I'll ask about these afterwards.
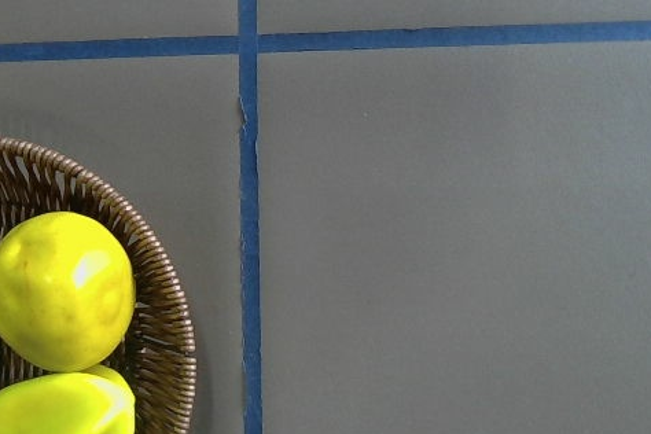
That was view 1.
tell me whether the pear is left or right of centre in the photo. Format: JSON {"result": "left"}
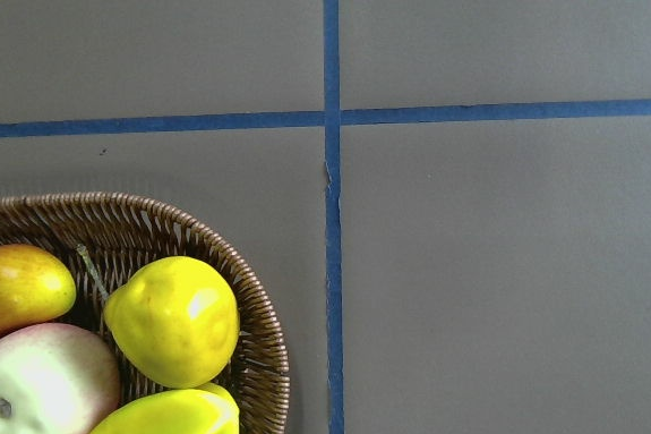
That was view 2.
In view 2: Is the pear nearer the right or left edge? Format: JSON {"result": "left"}
